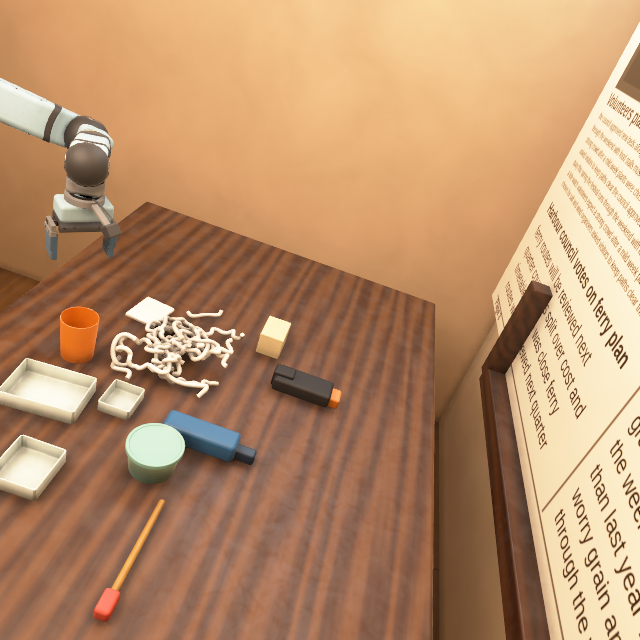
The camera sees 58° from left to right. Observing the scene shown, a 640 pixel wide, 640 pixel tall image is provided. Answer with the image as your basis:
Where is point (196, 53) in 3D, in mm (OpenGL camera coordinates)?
(-430, 927, -2002)

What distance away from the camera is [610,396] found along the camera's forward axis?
1.048m

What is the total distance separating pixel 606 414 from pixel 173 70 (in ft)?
5.875

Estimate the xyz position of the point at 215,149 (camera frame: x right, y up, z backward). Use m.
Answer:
(-0.393, 0.641, -2.164)

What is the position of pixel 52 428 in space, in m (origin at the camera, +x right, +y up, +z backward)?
(-0.500, -0.203, -1.075)

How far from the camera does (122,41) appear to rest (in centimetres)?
202.5

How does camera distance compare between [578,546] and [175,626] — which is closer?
[175,626]

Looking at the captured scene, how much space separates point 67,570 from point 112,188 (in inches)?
69.69

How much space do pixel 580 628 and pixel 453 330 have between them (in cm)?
154.5

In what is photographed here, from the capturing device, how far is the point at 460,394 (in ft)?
8.036

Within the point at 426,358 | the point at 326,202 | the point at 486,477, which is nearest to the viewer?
the point at 426,358

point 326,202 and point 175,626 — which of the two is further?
point 326,202

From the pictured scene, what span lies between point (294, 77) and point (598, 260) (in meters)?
1.219

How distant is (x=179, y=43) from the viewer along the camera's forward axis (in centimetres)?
199.5

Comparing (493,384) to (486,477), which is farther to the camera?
(486,477)

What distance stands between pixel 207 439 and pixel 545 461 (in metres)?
0.700

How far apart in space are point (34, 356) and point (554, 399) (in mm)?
1122

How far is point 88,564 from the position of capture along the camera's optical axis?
0.889 meters

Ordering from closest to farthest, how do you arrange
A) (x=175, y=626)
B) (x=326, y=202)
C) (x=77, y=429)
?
(x=175, y=626)
(x=77, y=429)
(x=326, y=202)

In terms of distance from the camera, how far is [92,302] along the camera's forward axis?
4.636 ft

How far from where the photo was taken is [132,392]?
119.9 centimetres

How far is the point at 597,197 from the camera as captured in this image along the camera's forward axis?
4.653 feet

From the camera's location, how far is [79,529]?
0.930 metres
